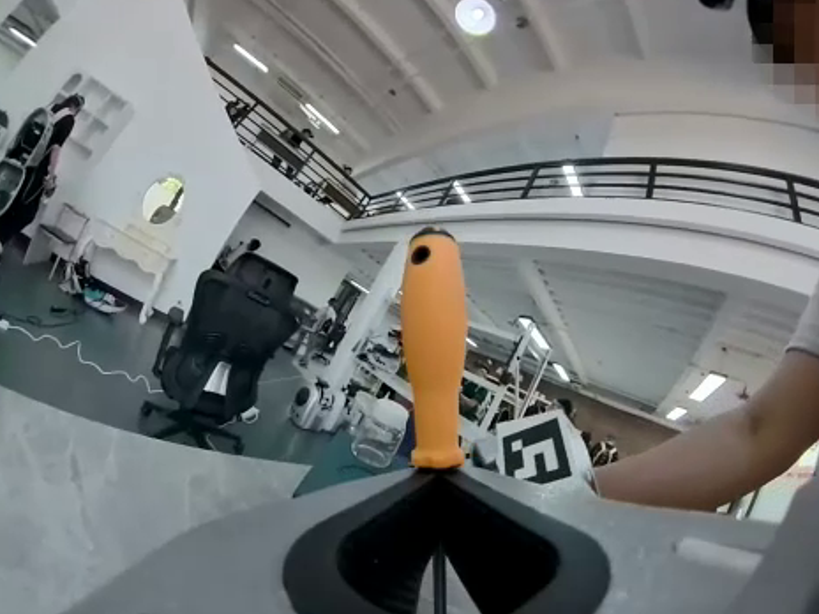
Give an estimate of the overall length of the screwdriver at (435, 350). Measure in millimeters.
104 mm.
is the screwdriver at (435, 350) thinner than 10 mm across
Yes or no?
No.
Estimate how far from the lens the screwdriver at (435, 350) is. Measure in millimeters.
107 mm.
